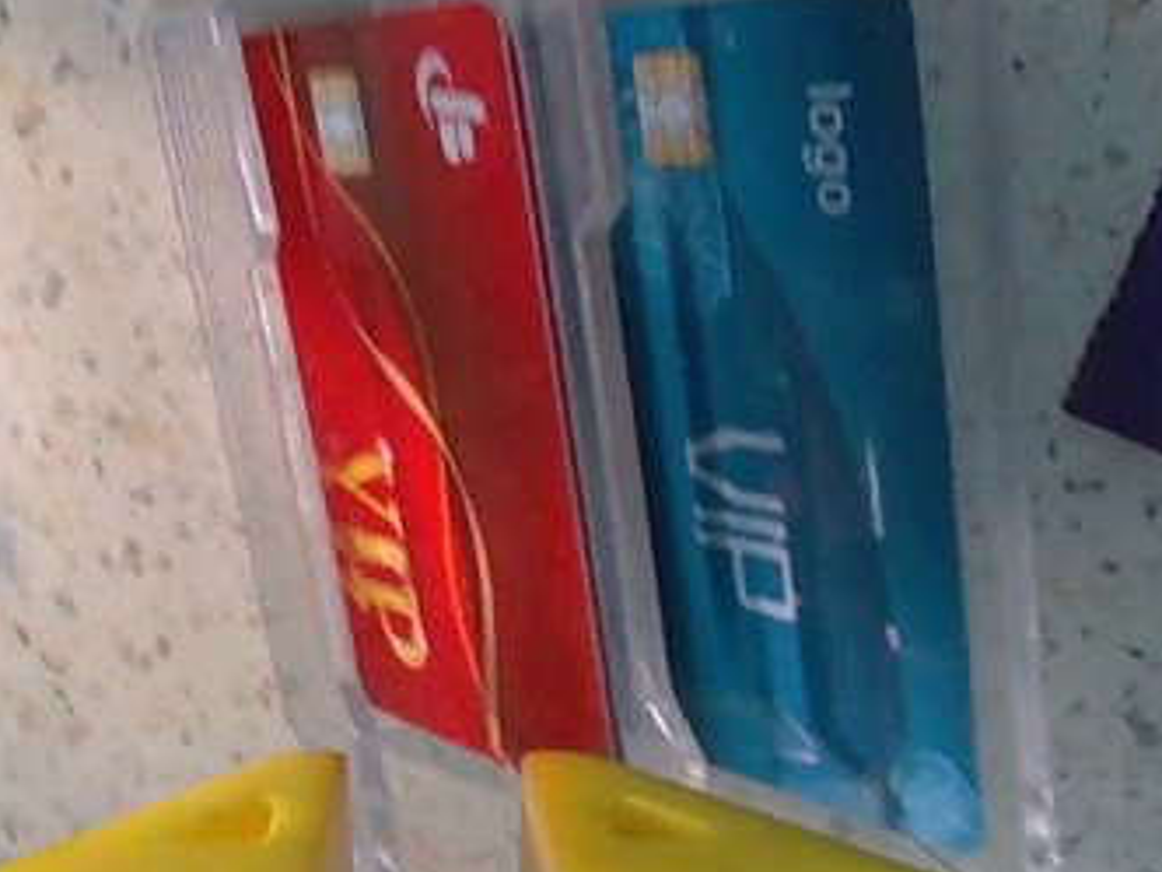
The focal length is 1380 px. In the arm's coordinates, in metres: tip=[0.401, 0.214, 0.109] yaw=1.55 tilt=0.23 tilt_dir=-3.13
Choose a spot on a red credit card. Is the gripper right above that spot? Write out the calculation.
Red credit card: at (414, 271)
Going straight down, the gripper lands at: (436, 504)
Offset right in the picture ≈ -0.002 m
Offset up in the picture ≈ 0.027 m
Picture right, in the arm's axes = (cos(yaw), sin(yaw)) = (cos(1.55), sin(1.55)) = (0.021, 1.000)
Picture up, in the arm's axes = (-sin(yaw), cos(yaw)) = (-1.000, 0.021)
Move = offset right × picture right + offset up × picture up = -0.002 × (0.021, 1.000) + 0.027 × (-1.000, 0.021) = (-0.027, -0.001) m
New position = tip + move = (0.401, 0.214) + (-0.027, -0.001) = (0.374, 0.213) m
Distance to move = √((-0.027)² + (-0.001)²) = 0.027 m
Lined up (within 0.02 m)? 0.027 ≥ 0.02, so no
